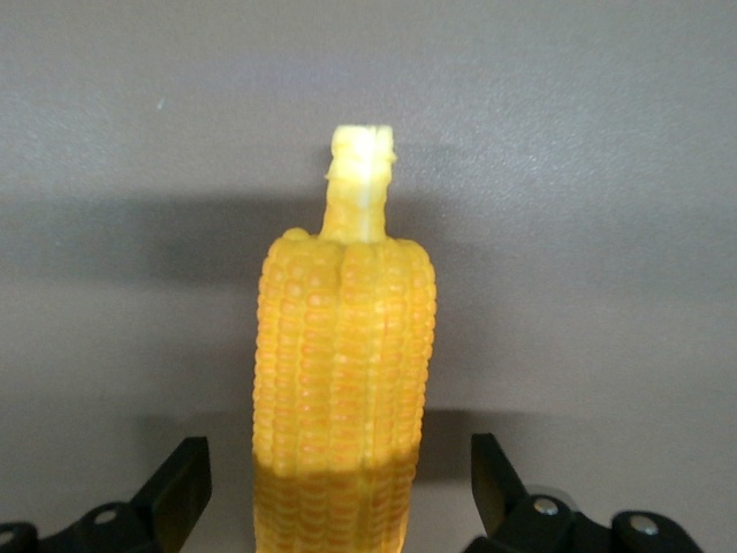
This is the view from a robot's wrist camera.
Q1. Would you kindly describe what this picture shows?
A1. A yellow corn cob, partly in shadow, is seen against a plain grey surface, with two black gripper fingers on either side.

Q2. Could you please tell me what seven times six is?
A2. Forty-two

Q3. Range to pixel (538, 116) in inches? Digits only.
A3. 5.4

Q4. How far are the cob @ (343, 370) and pixel (654, 122) from each other in inches? Digits only.
A4. 4.8

Q5. I want to know how far pixel (538, 116) is from pixel (656, 177). Answer in inches. Digits only.
A5. 1.7

Q6. In this image, which is closer: pixel (124, 290) or the cob @ (343, 370)?
A6. cob @ (343, 370)

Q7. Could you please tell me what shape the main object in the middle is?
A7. It is long and roughly cylindrical, with a narrower stub at the top.

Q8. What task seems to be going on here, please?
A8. Likely picking up a corn cob

